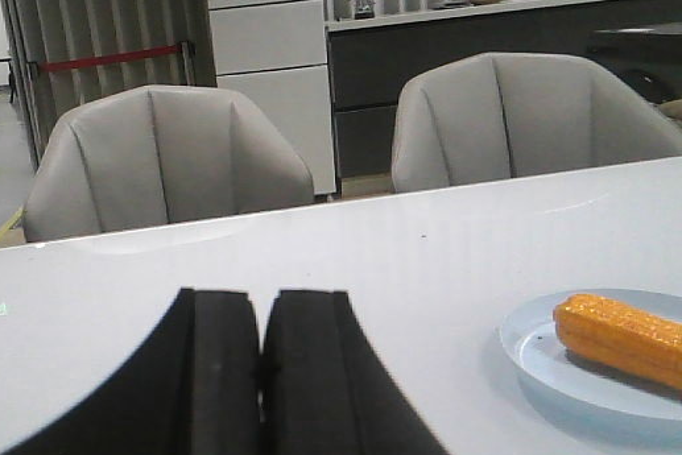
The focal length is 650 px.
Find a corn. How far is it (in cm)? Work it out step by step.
Location: (607, 331)
Opposite edges: (612, 365), (632, 306)
Apparent span = √((632 − 612)² + (365 − 306)²) = 62 px
Actual span ≈ 4.6 cm
Distance from the camera = focal length × actual span / apparent span = 650 × 4.6 / 62 = 48.2 cm
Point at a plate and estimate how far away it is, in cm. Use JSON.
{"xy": [595, 391], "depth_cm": 44.7}
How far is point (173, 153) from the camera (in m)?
1.17
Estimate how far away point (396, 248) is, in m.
0.74
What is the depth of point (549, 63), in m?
1.13
